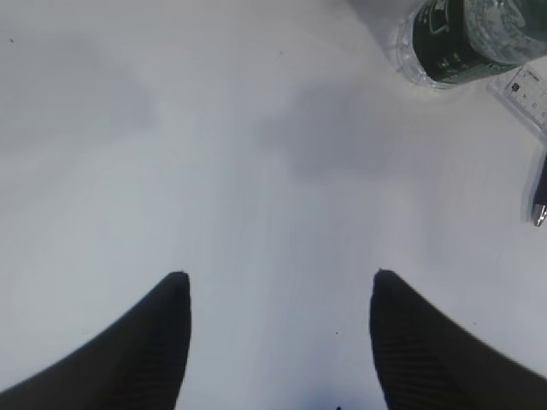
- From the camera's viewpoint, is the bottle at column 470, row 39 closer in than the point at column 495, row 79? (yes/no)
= Yes
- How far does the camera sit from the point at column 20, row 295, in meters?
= 0.253
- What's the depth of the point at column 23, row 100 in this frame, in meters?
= 0.246
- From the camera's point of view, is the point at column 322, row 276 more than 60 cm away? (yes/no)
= No
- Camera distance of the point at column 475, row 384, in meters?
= 0.068
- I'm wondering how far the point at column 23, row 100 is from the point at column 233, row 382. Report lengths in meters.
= 0.217
